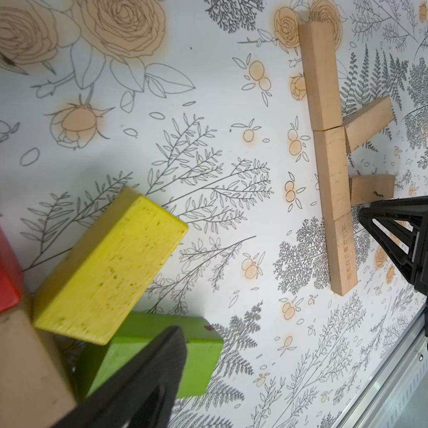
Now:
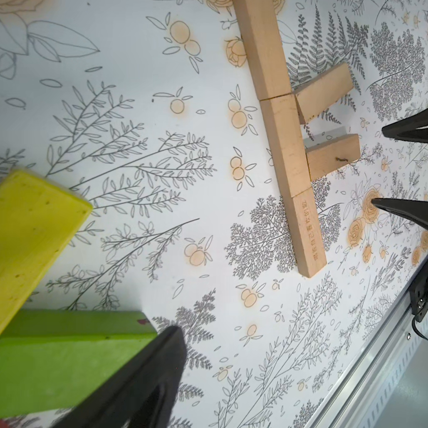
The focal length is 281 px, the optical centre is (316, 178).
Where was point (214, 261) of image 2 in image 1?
[264, 275]
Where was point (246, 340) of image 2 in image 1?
[282, 350]
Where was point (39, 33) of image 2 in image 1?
[153, 74]
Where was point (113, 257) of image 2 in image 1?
[187, 267]
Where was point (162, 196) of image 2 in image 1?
[229, 215]
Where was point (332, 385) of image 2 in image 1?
[350, 399]
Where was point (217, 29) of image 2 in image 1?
[285, 67]
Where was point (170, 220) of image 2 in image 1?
[233, 236]
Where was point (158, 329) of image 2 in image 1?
[215, 335]
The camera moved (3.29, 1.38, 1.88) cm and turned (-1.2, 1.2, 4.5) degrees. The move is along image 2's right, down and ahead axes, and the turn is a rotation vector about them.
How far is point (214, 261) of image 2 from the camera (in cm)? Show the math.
In image 1: (264, 275)
Lens distortion: small, but non-square pixels can throw off triangulation
Depth ≈ 19.9 cm
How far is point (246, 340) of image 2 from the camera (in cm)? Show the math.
In image 1: (282, 350)
Lens distortion: small, but non-square pixels can throw off triangulation
Depth ≈ 22.4 cm
